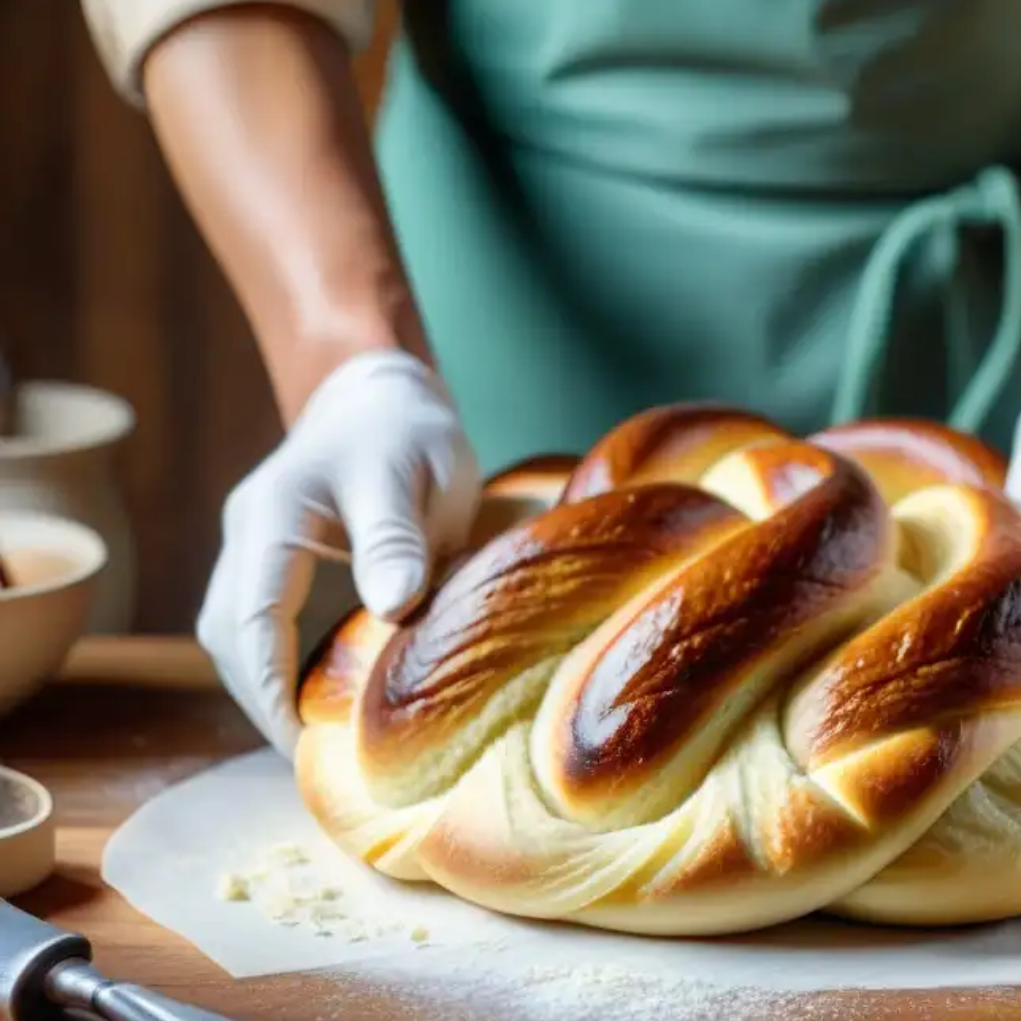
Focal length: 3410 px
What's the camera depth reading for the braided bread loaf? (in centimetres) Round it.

Approx. 108 centimetres

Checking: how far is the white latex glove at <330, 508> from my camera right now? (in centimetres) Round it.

Approx. 118 centimetres

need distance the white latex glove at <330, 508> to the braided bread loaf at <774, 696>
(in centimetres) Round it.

Approx. 20 centimetres

